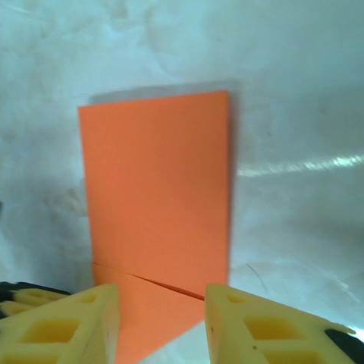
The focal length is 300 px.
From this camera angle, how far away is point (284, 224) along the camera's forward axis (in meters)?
0.121

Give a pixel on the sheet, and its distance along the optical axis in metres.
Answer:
[157,190], 0.155 metres

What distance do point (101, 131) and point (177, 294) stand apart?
0.329 feet

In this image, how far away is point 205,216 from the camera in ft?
0.458

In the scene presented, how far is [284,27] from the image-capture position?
0.113 m

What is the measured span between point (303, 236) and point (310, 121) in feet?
0.141

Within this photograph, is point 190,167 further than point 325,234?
Yes

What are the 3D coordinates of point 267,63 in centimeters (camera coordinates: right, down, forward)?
(3.3, -4.6, 11.8)

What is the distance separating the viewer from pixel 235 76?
12.5 centimetres

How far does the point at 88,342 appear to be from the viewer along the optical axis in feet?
0.195

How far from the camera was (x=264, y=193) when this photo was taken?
4.87 inches

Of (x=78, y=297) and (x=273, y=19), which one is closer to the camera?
(x=78, y=297)

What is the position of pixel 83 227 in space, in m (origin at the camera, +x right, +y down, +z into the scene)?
(-0.067, 0.031, 0.198)

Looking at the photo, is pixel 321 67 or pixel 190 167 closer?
pixel 321 67

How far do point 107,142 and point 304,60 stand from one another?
10.8 centimetres

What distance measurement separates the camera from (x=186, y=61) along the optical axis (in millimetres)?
138

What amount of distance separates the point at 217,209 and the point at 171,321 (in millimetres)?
70

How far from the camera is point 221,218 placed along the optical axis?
135mm
